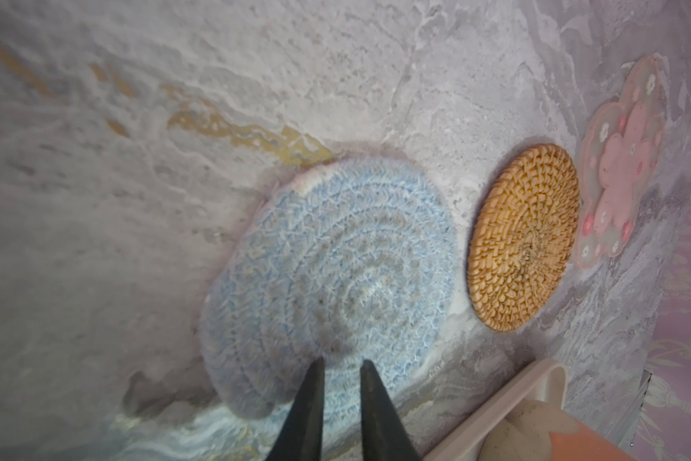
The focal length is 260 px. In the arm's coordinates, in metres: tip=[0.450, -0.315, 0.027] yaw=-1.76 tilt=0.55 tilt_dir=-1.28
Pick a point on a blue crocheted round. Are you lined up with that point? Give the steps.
Blue crocheted round: pixel (334, 284)
Spot straight below the gripper: (326, 354)
Error right in the picture: about 0.004 m
Error up in the picture: about 0.028 m
Picture right, in the arm's axes = (cos(yaw), sin(yaw)) = (cos(-1.76), sin(-1.76)) = (-0.188, -0.982)
Picture up, in the arm's axes = (-sin(yaw), cos(yaw)) = (0.982, -0.188)
Move = error right * picture right + error up * picture up = 0.004 * (-0.188, -0.982) + 0.028 * (0.982, -0.188) = (0.027, -0.009) m
Goal = tip + move = (0.450, -0.315) + (0.027, -0.009) = (0.477, -0.324) m
Distance to move = sqrt(0.027^2 + (-0.009)^2) = 0.028 m
Lined up (within 0.02 m)? 0.028 >= 0.02, so no
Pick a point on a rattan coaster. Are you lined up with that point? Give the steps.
Rattan coaster: pixel (528, 218)
Spot straight below the gripper: (326, 354)
Error right in the picture: about 0.127 m
Error up in the picture: about 0.042 m
Picture right, in the arm's axes = (cos(yaw), sin(yaw)) = (cos(-1.76), sin(-1.76)) = (-0.188, -0.982)
Picture up, in the arm's axes = (-sin(yaw), cos(yaw)) = (0.982, -0.188)
Move = error right * picture right + error up * picture up = 0.127 * (-0.188, -0.982) + 0.042 * (0.982, -0.188) = (0.017, -0.133) m
Goal = tip + move = (0.450, -0.315) + (0.017, -0.133) = (0.467, -0.448) m
Distance to move = sqrt(0.017^2 + (-0.133)^2) = 0.134 m
Lined up (within 0.02 m)? 0.134 >= 0.02, so no
